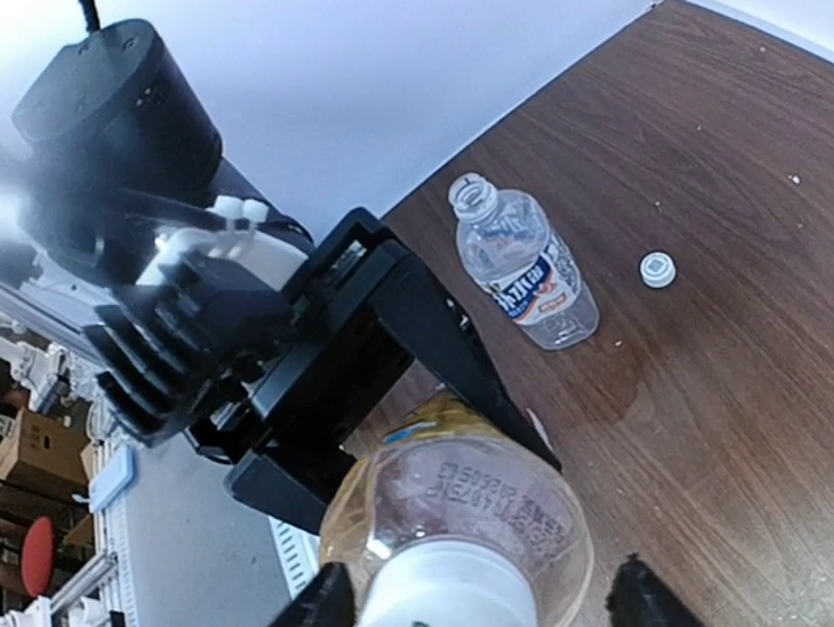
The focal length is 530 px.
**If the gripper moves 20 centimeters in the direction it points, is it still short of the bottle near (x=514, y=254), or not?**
Yep

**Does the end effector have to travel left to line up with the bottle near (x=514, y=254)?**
Nope

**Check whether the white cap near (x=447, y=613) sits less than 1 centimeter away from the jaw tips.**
Nope

